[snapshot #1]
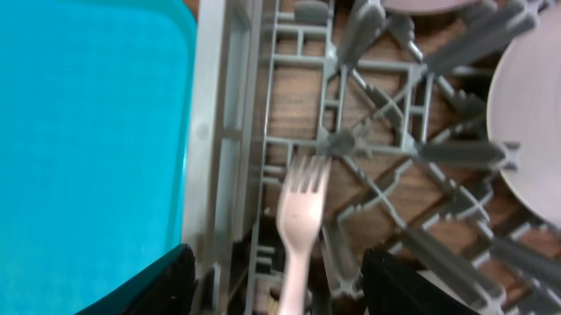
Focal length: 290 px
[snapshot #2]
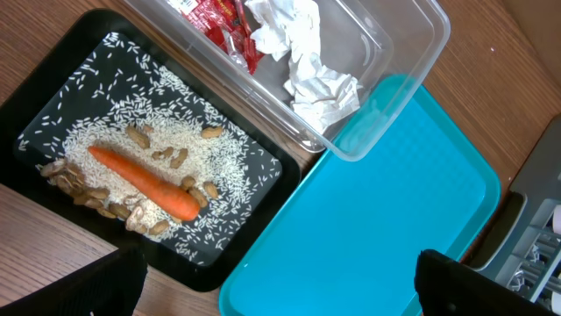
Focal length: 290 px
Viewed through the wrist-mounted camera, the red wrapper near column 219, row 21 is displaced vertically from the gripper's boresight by 7.1 cm up.
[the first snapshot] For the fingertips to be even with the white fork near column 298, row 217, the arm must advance 4.2 cm.
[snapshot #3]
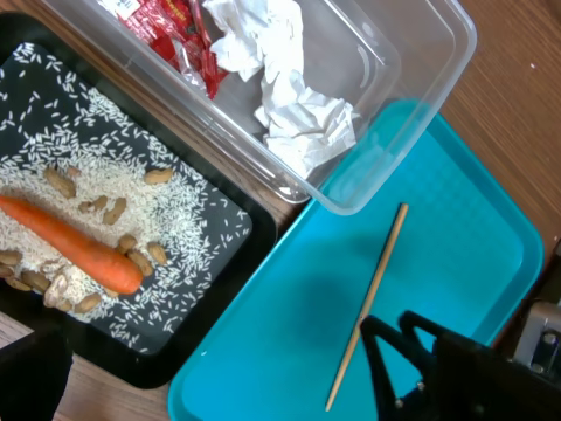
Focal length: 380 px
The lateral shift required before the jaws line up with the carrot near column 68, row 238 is 14.5 cm left.
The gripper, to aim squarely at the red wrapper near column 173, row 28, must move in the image up.
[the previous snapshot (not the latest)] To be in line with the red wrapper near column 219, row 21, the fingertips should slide 6.7 cm left.
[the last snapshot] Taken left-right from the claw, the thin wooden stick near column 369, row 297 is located 12.9 cm right.
